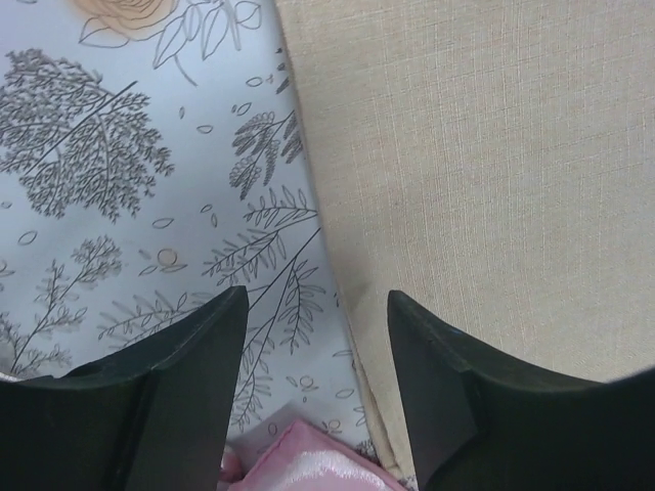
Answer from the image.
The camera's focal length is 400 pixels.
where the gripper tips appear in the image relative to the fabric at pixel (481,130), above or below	below
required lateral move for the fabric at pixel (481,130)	right
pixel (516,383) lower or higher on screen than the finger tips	lower
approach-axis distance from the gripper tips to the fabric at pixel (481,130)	5.6 centimeters
